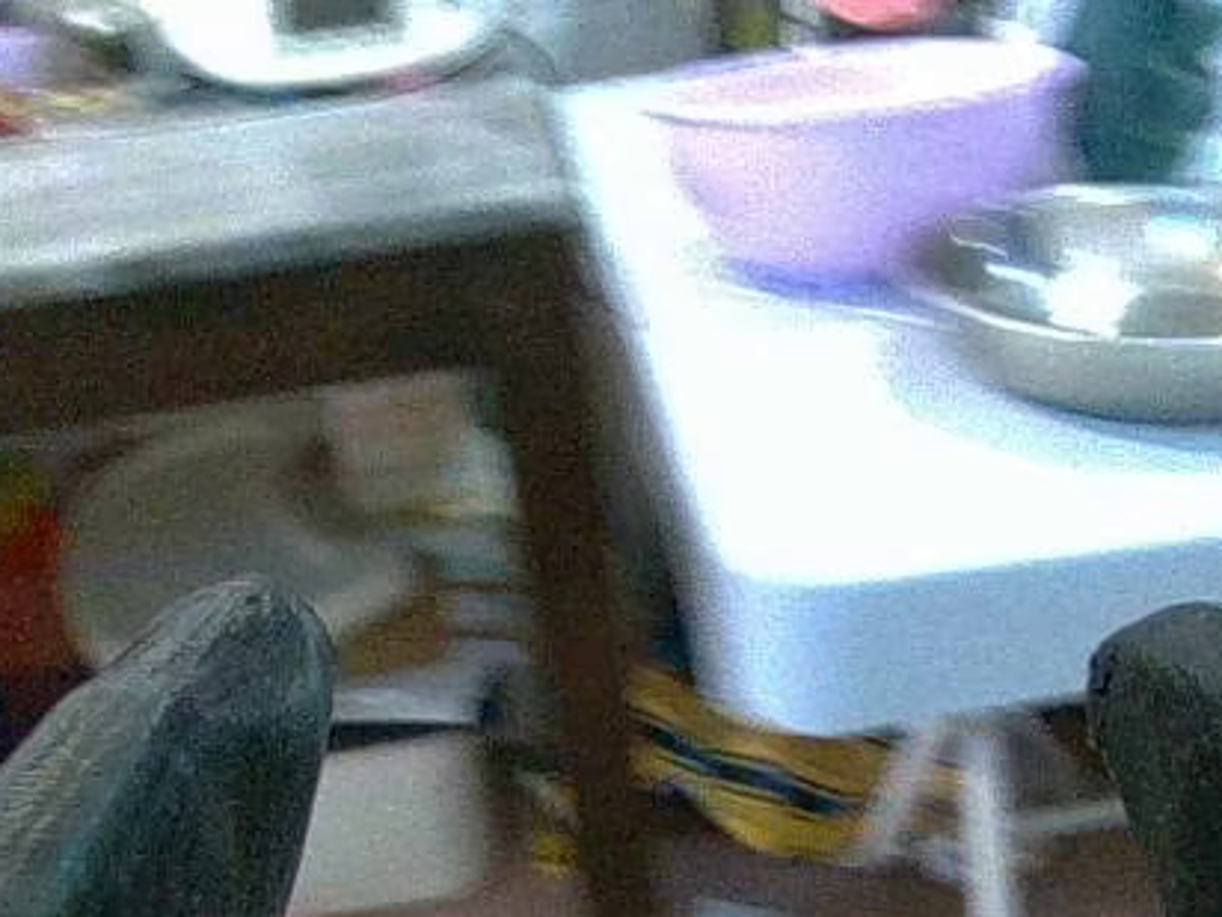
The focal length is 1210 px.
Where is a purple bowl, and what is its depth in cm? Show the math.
Location: (820, 155)
Opposite edges: (684, 183), (1063, 136)
Size in the image = sqrt((1063 - 684)^2 + (183 - 136)^2) = 382 px
True size ≈ 12.0 cm
Distance = focal length * true size / size in the image = 1210 * 12.0 / 382 = 38.0 cm
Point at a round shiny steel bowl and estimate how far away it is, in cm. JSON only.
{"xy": [1131, 304], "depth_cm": 34.0}
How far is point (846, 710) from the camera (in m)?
0.256
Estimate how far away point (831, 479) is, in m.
0.282
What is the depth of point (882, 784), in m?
0.911
